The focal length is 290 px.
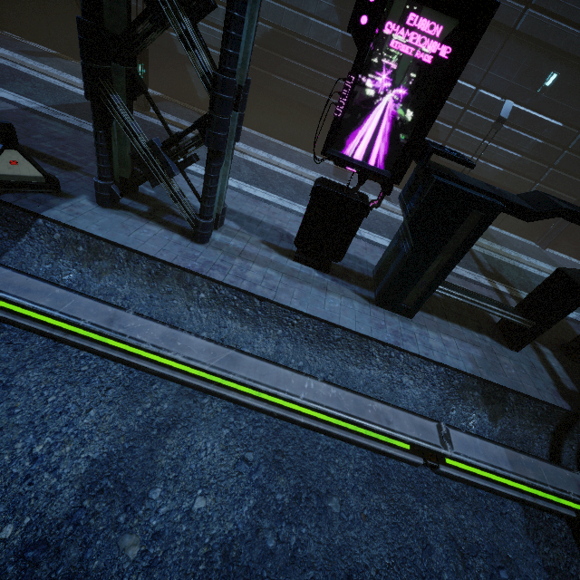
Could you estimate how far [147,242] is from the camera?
22.7 ft

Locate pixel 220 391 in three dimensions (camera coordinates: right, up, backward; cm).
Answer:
(-136, -198, -567)

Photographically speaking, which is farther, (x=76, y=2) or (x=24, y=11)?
(x=24, y=11)

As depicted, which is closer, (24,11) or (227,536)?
(227,536)

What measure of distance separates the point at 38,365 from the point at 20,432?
1.20m

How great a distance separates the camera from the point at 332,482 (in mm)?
5254

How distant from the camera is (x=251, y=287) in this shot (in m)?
6.88

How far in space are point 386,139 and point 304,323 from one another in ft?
14.7

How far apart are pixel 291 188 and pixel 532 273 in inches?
492

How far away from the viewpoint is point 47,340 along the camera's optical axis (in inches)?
219

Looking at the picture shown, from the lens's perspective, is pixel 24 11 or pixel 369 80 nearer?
pixel 369 80

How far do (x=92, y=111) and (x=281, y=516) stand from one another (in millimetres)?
8524

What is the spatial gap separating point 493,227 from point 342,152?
55.7 feet

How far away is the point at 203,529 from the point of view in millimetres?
4227

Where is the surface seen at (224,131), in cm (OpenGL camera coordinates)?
(-134, 322, -590)

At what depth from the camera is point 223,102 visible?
552 cm

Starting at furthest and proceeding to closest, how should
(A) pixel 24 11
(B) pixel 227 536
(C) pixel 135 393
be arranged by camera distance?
(A) pixel 24 11
(C) pixel 135 393
(B) pixel 227 536

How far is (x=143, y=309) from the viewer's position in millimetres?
6543

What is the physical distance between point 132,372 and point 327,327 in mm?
4212

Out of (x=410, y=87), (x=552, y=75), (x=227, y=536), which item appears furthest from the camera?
(x=552, y=75)

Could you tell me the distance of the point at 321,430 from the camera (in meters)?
5.82

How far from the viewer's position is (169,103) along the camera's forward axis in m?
16.7

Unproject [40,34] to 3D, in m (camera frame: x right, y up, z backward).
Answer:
(-14.89, 15.22, -17.30)
